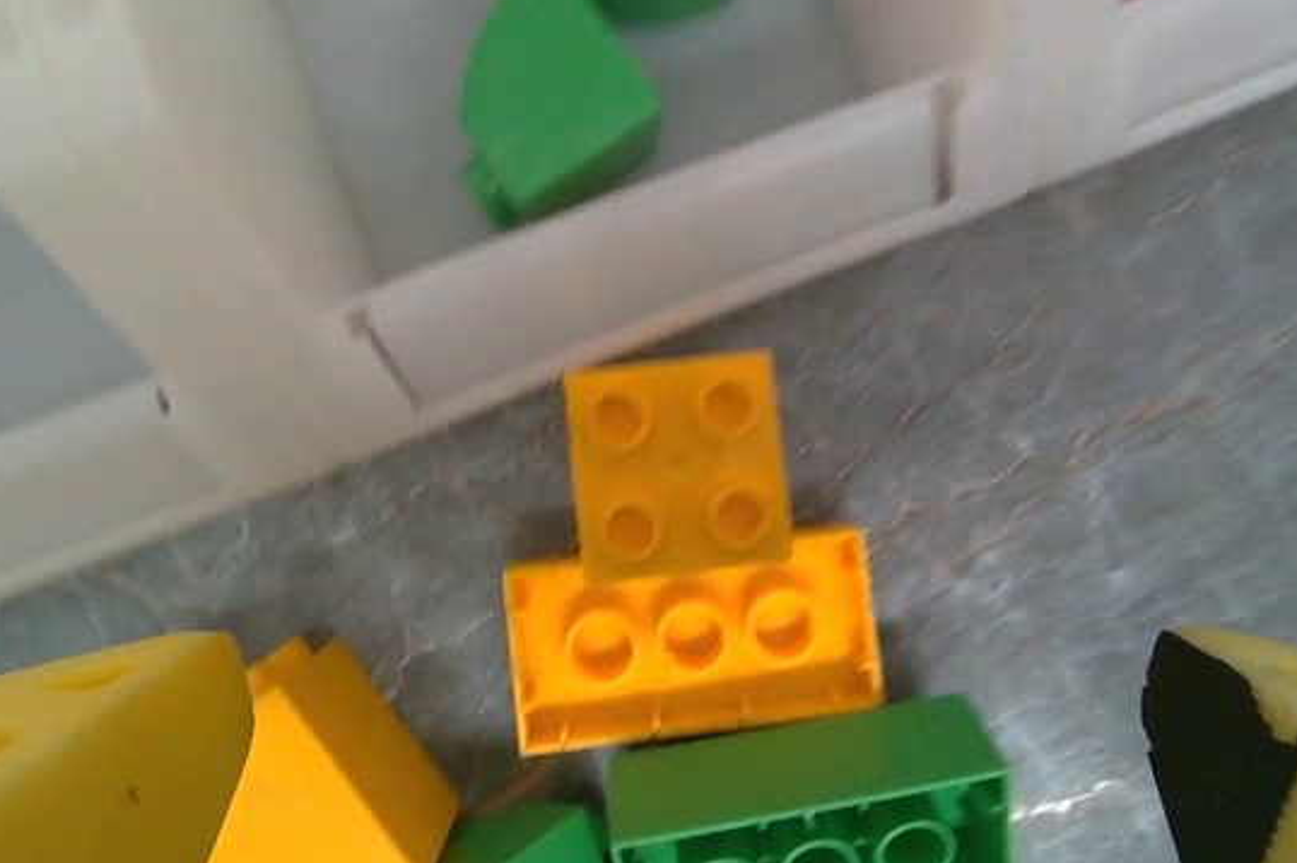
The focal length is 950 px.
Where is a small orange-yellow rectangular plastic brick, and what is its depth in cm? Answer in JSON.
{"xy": [736, 647], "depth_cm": 16.6}
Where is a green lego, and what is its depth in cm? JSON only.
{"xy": [876, 808], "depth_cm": 15.4}
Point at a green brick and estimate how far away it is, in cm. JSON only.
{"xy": [526, 856], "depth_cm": 15.1}
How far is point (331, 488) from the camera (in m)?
0.177
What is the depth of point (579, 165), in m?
0.148
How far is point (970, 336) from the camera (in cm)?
18.4
